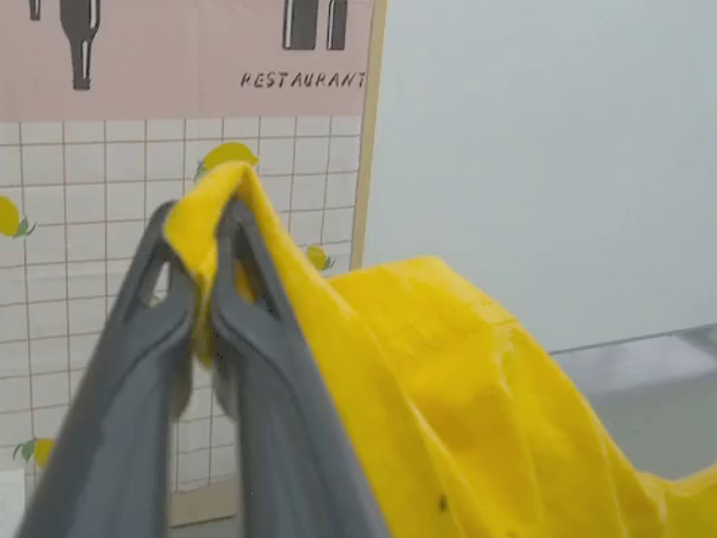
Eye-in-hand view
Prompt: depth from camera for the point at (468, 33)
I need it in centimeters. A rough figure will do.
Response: around 110 centimeters

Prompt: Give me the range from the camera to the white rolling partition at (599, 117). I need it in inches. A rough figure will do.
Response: around 52 inches

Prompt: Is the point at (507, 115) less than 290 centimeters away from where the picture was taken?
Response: yes

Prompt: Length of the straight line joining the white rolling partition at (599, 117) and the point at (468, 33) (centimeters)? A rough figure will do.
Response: around 34 centimeters

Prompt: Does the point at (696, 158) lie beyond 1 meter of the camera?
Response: yes

